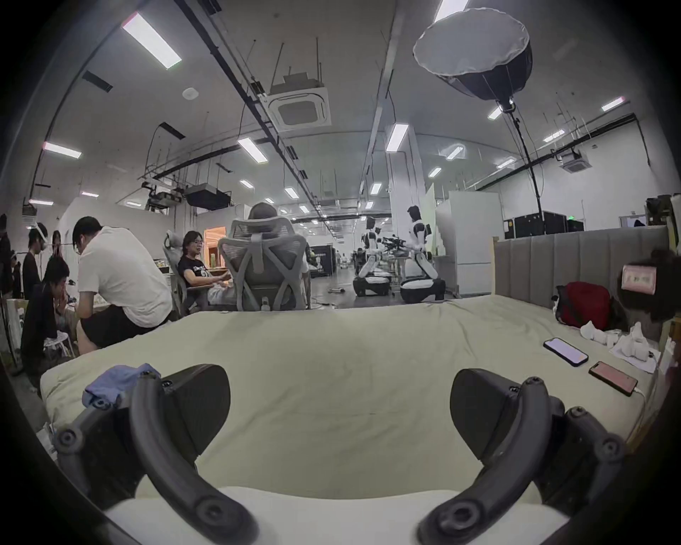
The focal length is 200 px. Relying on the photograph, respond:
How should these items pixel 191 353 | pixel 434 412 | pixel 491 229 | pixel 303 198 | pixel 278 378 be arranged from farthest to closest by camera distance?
1. pixel 303 198
2. pixel 491 229
3. pixel 191 353
4. pixel 278 378
5. pixel 434 412

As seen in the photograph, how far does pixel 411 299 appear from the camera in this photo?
2.92m

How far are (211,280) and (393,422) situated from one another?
1.67m

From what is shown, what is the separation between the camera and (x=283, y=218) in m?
1.02

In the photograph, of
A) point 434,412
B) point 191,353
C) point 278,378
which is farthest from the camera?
point 191,353

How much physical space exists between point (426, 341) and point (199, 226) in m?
8.36

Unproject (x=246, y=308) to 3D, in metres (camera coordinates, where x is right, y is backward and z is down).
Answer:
(-0.613, -1.202, 0.231)

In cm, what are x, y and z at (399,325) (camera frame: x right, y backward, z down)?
(23.2, -77.1, 21.0)

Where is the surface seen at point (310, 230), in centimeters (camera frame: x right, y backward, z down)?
(-122.2, -786.4, -168.4)

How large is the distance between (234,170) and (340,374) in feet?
27.18

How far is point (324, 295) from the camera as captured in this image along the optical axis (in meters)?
4.23

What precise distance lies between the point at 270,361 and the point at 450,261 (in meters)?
3.30

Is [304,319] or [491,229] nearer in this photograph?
[304,319]

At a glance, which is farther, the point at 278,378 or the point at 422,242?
the point at 422,242

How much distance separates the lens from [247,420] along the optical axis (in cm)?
27.3

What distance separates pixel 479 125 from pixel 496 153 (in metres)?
2.07

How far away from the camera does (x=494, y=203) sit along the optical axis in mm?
2618

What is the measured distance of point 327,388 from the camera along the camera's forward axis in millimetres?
391

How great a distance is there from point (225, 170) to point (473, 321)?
8.41 m

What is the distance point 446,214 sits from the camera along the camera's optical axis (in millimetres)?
3108

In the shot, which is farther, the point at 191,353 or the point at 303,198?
the point at 303,198

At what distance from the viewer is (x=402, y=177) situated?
5648mm

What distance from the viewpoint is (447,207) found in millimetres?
3033
